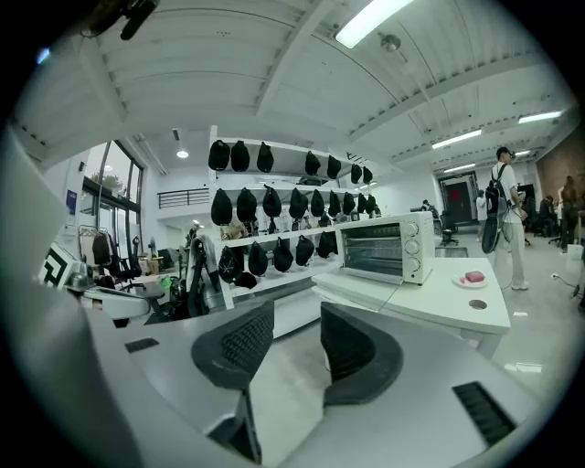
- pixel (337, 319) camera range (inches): 3
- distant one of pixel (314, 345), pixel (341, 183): pixel (341, 183)
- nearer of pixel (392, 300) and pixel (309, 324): pixel (392, 300)
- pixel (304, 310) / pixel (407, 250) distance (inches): 51
